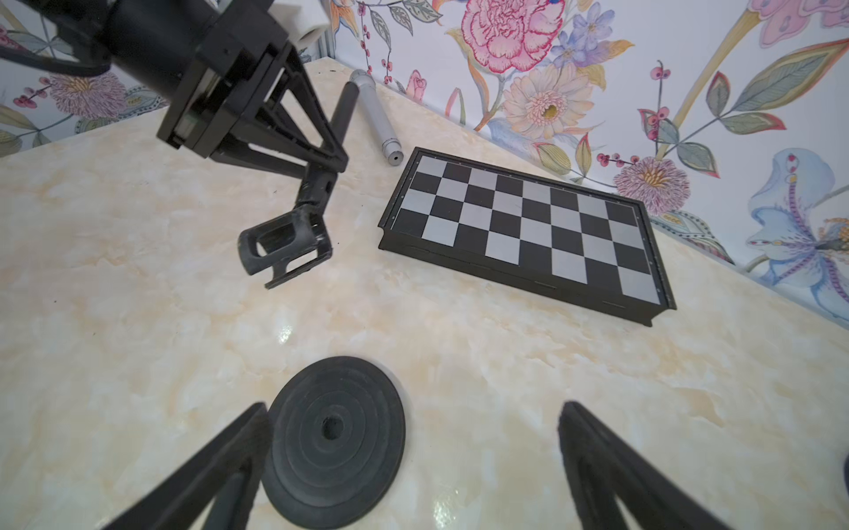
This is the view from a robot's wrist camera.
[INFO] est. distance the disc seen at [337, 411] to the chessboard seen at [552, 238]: 282 mm
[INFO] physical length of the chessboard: 318 mm
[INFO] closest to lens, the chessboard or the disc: the disc
